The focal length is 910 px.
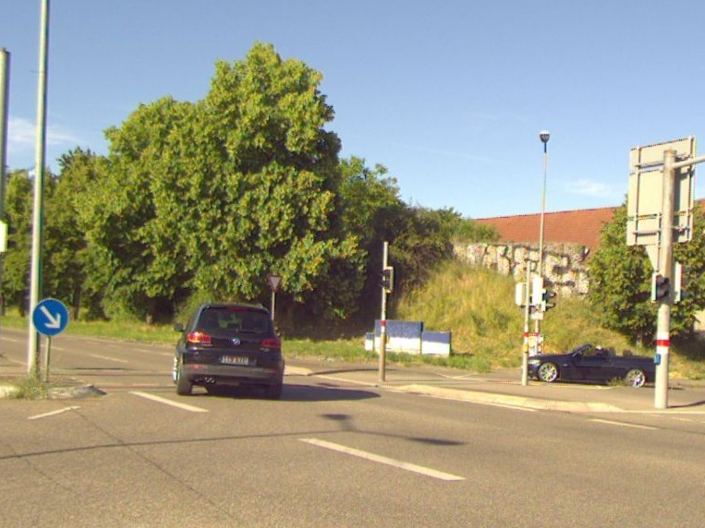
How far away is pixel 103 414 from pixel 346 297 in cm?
2753

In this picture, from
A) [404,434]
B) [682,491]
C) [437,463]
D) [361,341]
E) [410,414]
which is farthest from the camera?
[361,341]

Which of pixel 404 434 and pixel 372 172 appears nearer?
pixel 404 434

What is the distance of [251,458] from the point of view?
30.2 ft

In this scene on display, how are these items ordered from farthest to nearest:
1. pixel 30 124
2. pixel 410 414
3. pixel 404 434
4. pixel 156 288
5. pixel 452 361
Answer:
pixel 156 288, pixel 452 361, pixel 30 124, pixel 410 414, pixel 404 434

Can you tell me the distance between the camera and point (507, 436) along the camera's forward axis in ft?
40.0

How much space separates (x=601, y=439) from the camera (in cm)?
1260

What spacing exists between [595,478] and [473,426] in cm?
423

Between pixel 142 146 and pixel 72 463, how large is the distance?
40.0 m

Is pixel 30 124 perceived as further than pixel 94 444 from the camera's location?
Yes

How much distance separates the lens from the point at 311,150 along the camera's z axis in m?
38.8

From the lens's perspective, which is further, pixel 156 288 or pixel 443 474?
pixel 156 288

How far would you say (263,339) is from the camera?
15.4m

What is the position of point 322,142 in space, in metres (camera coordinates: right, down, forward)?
(-1.33, -5.20, 41.17)

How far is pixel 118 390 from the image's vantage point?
15.6 metres

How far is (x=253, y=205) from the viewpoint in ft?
123

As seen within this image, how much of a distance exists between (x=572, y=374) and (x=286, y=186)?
47.9 feet

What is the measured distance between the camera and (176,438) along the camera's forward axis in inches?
404

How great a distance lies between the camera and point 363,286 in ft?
141

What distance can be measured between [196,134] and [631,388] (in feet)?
70.5

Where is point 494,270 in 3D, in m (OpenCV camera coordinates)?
(6.56, 0.31, 41.80)

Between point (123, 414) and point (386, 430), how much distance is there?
11.7 ft

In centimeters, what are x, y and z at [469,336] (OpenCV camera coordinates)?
(496, 296, 3828)
